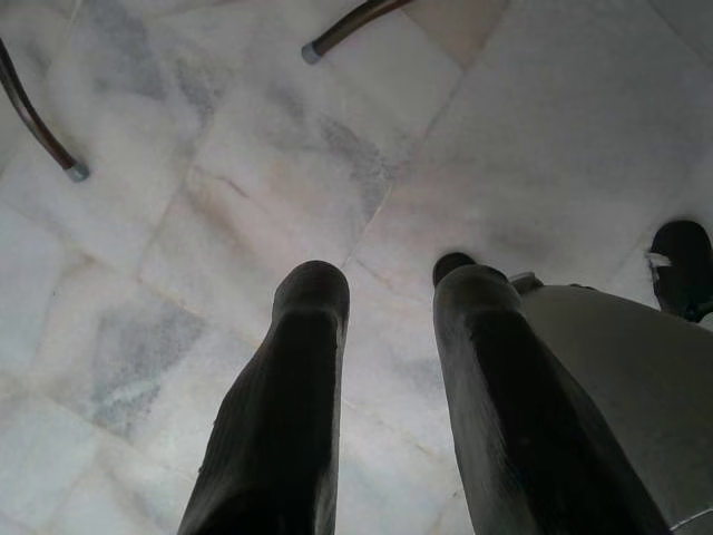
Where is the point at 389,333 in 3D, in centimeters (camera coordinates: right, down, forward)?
(4.1, 9.5, 63.6)

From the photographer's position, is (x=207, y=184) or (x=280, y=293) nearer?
(x=280, y=293)

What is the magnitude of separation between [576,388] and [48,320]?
2.683 ft

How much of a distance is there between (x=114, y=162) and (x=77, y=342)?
0.282m

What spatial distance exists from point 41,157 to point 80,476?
50.1cm

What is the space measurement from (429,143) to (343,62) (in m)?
0.161

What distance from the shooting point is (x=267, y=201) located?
2.098 feet

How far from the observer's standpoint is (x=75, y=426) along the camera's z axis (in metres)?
0.712

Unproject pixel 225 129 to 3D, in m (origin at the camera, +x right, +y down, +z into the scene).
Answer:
(-0.192, -0.195, 0.650)

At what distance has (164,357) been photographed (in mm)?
681

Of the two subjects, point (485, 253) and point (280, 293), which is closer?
point (280, 293)

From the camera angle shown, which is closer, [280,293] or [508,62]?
[280,293]

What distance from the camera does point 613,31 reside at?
57.2 centimetres

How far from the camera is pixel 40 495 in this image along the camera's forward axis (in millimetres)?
731

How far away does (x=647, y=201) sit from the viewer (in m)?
0.578

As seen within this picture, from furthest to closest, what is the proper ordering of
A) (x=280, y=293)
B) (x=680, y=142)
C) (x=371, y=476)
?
(x=371, y=476) → (x=680, y=142) → (x=280, y=293)

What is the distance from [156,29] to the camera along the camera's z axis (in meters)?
0.655

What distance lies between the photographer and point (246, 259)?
0.649 m

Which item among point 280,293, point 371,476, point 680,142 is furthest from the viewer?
point 371,476

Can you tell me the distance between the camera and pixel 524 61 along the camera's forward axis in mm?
588

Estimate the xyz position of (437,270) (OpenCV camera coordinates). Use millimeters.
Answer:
(103, 6, 609)

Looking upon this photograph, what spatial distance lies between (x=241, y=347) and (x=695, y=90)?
688 millimetres

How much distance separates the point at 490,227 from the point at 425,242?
0.290 ft
